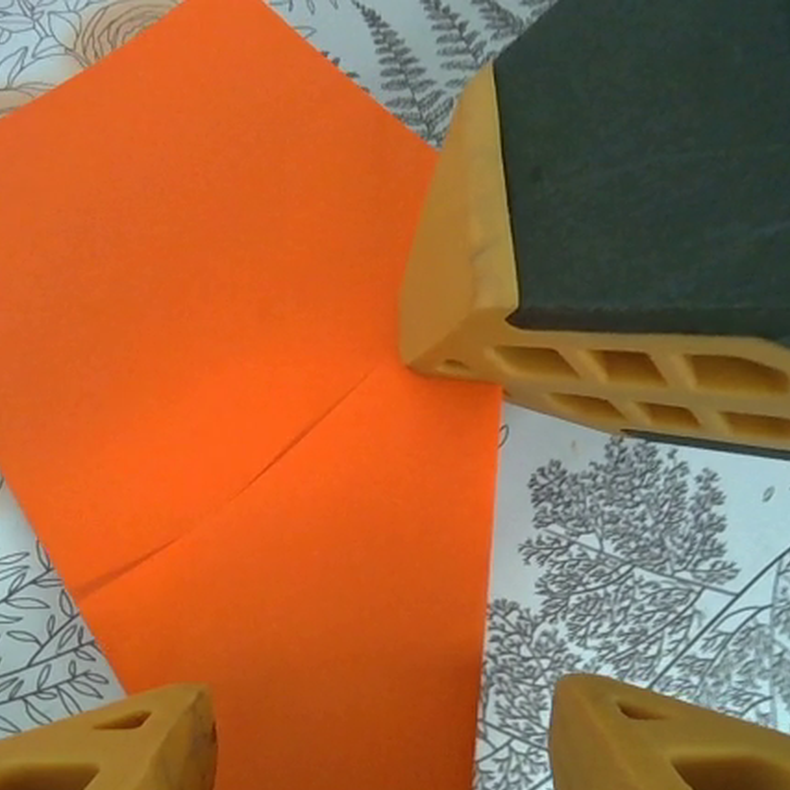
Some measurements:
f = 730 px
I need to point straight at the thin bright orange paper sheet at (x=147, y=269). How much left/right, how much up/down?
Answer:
left by 0.046 m, then up by 0.042 m
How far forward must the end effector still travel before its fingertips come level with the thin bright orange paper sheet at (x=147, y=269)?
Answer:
0.073 m
